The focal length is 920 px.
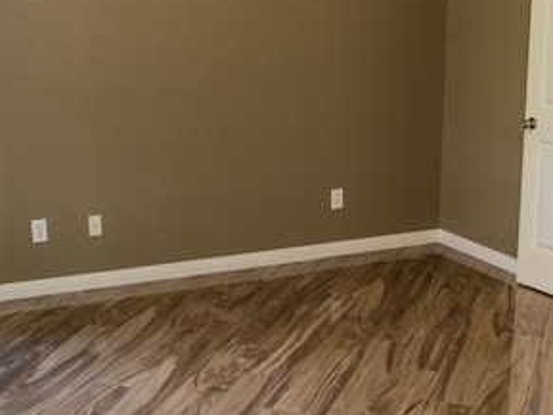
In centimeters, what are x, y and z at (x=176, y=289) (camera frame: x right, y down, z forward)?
(-53, 43, 486)

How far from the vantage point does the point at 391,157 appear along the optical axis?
5.46m

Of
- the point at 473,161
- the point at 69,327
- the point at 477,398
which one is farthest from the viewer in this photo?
the point at 473,161

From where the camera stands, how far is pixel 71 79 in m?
4.57

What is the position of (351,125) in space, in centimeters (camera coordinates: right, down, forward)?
(43, -47, 529)

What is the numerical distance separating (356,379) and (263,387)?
39 centimetres

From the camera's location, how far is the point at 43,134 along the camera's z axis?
4.57 metres

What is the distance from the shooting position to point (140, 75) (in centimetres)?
471

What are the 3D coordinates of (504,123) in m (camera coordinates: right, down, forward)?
(1.25, -0.46, 5.05)

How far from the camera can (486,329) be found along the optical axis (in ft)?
14.1

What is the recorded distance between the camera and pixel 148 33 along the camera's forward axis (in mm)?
4684

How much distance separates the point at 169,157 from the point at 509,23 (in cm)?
196

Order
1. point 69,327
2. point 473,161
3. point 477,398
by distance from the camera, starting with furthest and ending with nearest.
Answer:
1. point 473,161
2. point 69,327
3. point 477,398

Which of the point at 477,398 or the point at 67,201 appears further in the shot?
the point at 67,201

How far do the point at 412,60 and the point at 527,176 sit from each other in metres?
1.03

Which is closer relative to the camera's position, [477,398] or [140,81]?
[477,398]

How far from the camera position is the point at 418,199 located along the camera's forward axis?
5608 millimetres

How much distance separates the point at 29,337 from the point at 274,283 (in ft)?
4.46

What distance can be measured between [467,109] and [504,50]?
0.47 metres

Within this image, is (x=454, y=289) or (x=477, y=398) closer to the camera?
(x=477, y=398)

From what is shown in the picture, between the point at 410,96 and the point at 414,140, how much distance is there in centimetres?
27

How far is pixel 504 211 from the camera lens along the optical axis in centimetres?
515

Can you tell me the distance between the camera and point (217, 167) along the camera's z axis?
5.01 metres
